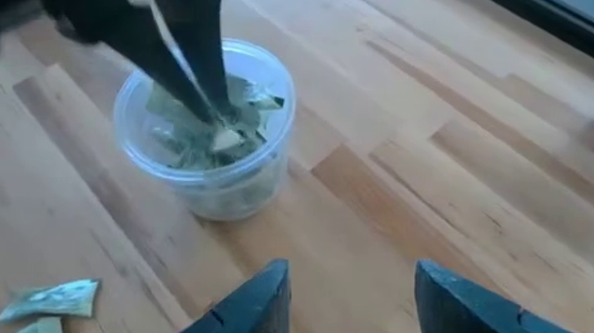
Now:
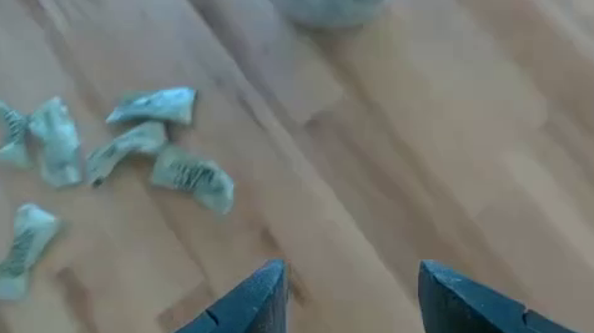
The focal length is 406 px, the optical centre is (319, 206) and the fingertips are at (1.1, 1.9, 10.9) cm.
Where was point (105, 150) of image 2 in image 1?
out of view
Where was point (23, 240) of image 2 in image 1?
out of view
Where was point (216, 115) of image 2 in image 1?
[118, 303]
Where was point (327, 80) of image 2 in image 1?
[226, 265]
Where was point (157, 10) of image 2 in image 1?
[65, 208]
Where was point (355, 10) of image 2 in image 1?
[249, 205]
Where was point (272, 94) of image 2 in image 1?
[175, 280]
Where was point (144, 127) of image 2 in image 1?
[38, 325]
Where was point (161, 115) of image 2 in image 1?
[59, 310]
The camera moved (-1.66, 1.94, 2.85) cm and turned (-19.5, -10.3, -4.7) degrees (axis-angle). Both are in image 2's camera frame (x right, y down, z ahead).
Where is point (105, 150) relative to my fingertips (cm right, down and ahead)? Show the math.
Same point in image 1: out of view, so can't triangulate
Depth by eye ≈ 25.1 cm
Right of the camera ≈ -13.4 cm
Down from the camera ≈ -3.5 cm
Offset = (right, down, depth) - fingertips = (-13.4, -3.5, 25.1) - (1.1, 1.9, 10.9) = (-14.5, -5.4, 14.2) cm
Would closing now pinch that exact spot? no
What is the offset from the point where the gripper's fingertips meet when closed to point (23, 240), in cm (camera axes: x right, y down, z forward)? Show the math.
Same point in image 1: out of view, so can't triangulate
Depth by eye ≈ 26.0 cm
Right of the camera ≈ -19.3 cm
Down from the camera ≈ 2.2 cm
Offset = (right, down, depth) - fingertips = (-19.3, 2.2, 26.0) - (1.1, 1.9, 10.9) = (-20.4, 0.3, 15.1) cm
Would closing now pinch that exact spot? no
